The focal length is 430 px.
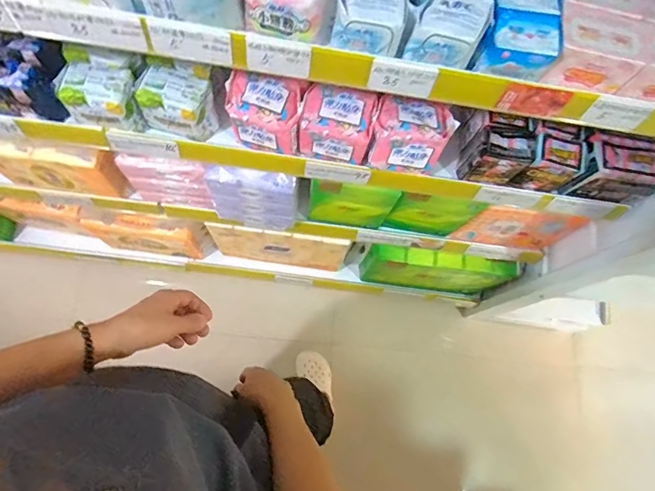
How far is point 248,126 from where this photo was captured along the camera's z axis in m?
0.649

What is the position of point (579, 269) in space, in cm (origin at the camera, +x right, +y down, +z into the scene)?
(49.4, 4.7, 83.9)

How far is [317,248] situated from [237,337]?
0.422 meters

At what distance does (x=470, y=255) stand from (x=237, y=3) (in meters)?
0.777

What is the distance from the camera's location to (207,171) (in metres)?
0.791

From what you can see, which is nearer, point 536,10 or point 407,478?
point 536,10

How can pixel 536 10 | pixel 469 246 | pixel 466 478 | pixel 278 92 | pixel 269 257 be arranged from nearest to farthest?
pixel 536 10 < pixel 278 92 < pixel 469 246 < pixel 269 257 < pixel 466 478

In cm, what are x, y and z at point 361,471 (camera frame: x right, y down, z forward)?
(10.8, 72.8, 137.5)

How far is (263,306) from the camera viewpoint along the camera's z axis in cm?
131.0

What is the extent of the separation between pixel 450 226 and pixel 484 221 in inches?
2.94

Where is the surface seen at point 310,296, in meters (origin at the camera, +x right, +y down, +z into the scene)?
(-0.052, 0.157, 1.324)

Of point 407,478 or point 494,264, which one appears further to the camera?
point 407,478

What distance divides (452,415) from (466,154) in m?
0.984

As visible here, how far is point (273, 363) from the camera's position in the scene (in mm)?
1358

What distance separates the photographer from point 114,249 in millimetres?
1226

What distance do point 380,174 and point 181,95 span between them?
33.1cm

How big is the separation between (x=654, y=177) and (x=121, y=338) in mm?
775

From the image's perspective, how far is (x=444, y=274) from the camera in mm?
1105

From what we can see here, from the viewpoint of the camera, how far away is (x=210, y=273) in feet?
4.190

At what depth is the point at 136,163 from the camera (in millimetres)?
796

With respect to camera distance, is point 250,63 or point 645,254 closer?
point 250,63

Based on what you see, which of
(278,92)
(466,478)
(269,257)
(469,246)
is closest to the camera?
(278,92)

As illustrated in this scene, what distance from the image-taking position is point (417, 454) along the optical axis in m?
1.374
